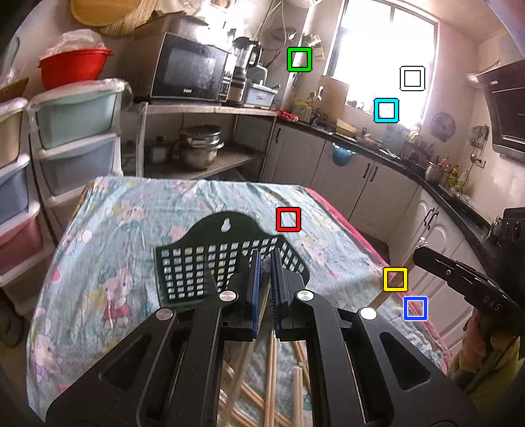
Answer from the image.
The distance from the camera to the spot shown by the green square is 1.55 m.
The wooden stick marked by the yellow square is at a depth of 0.16 m.
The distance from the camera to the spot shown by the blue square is 0.34 m.
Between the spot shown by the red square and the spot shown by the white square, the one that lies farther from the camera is the spot shown by the white square.
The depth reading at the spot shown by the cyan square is 1.58 m.
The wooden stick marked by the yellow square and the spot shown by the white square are 2.32 m apart.
